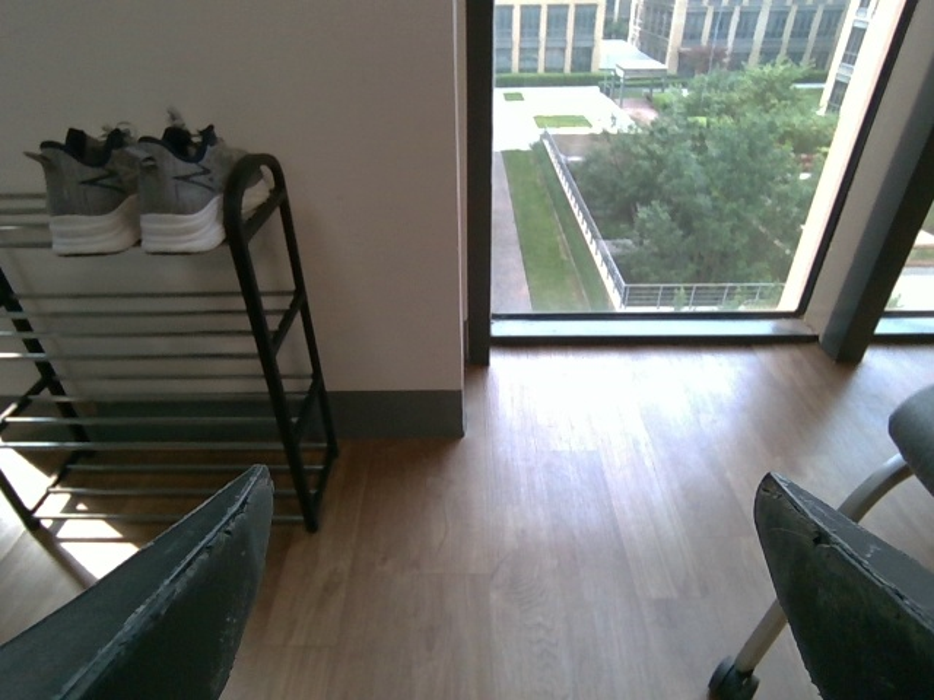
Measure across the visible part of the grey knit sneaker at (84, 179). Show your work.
True span: about 14.5 cm
Endpoints: (74, 129), (99, 252)
Apparent span = sqrt((99 - 74)^2 + (252 - 129)^2) = 126 px
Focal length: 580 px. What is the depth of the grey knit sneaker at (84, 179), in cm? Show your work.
Distance = focal length * true span / apparent span = 580 * 14.5 / 126 = 66.7 cm
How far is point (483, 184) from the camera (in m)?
1.18
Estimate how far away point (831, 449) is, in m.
1.11
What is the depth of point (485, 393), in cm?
126.9
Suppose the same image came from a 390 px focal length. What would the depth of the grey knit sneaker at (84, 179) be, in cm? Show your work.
Distance = focal length * true span / apparent span = 390 * 14.5 / 126 = 44.9 cm
